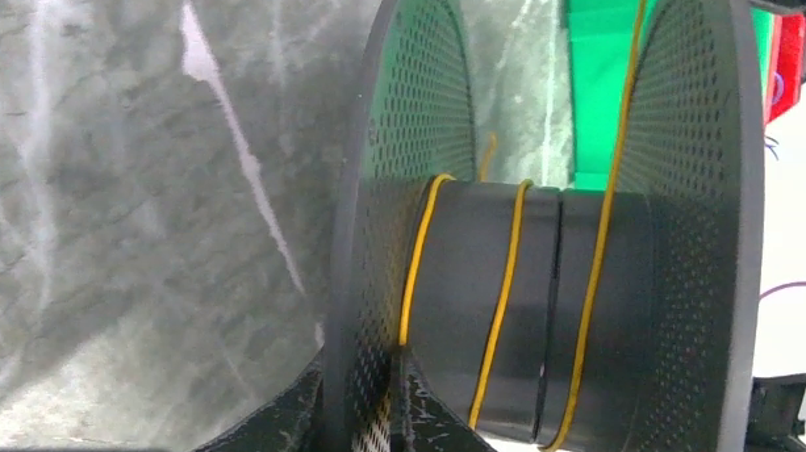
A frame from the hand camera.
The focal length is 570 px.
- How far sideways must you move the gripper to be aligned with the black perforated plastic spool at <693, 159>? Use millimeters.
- 69 millimeters to the right
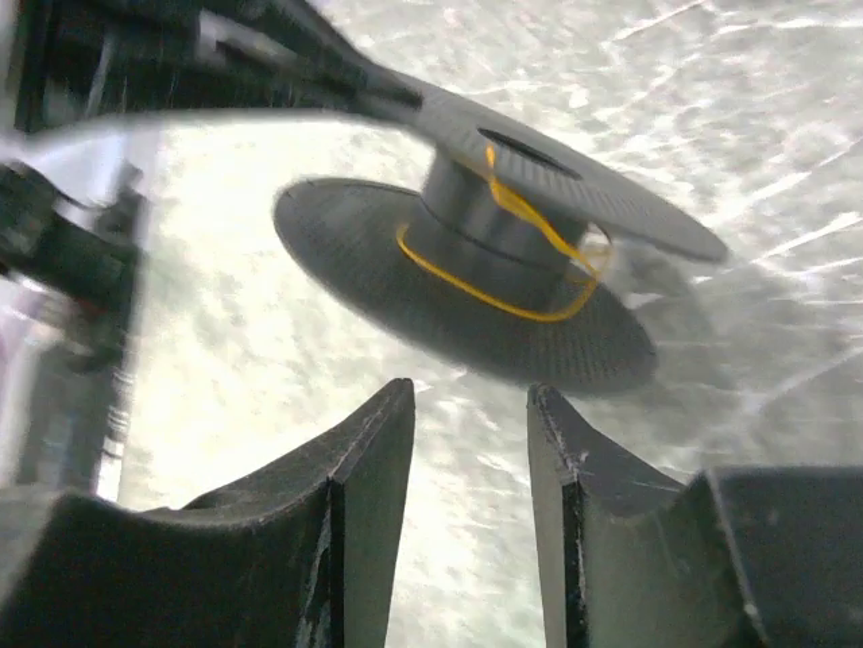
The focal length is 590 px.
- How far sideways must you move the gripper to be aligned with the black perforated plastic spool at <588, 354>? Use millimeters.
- 48 millimeters to the right
